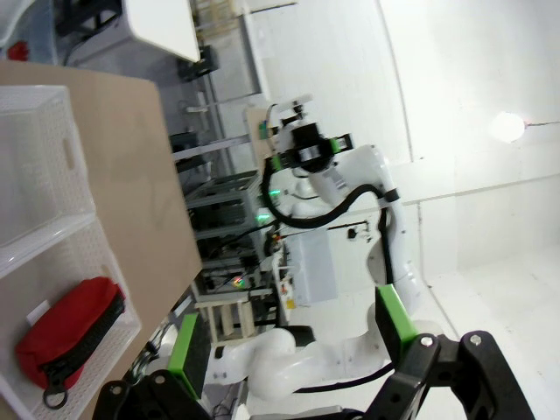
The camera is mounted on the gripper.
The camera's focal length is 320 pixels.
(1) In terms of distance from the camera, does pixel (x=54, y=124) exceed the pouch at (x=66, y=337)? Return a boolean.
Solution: True
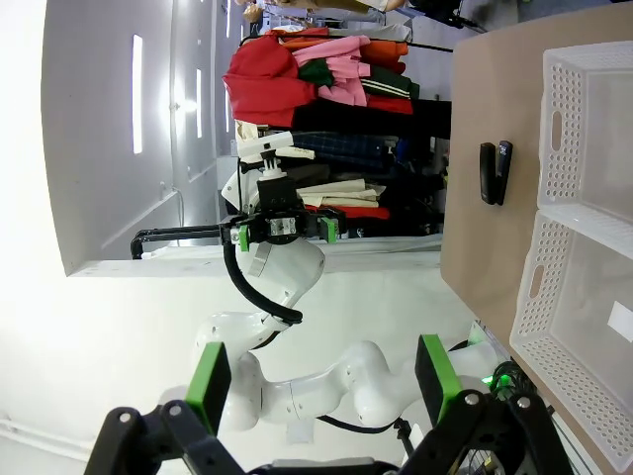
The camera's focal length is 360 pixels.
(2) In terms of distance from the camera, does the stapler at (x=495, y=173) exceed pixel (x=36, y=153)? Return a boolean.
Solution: False
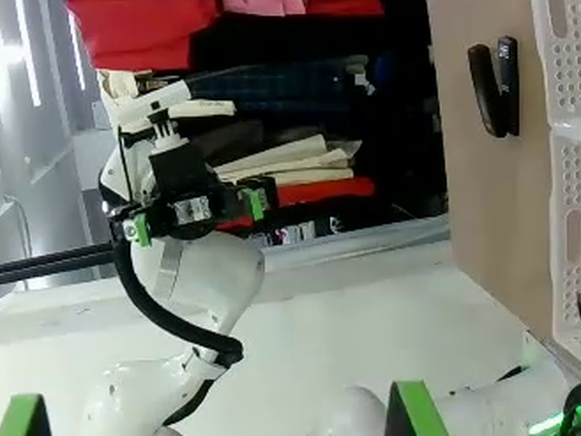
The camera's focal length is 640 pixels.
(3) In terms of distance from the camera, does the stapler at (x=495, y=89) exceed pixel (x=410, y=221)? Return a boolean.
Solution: False
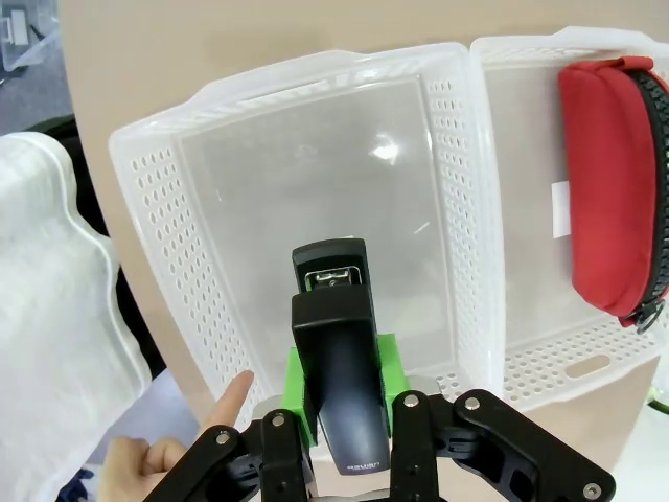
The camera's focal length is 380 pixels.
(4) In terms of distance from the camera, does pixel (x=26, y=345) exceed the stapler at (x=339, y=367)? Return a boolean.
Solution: True
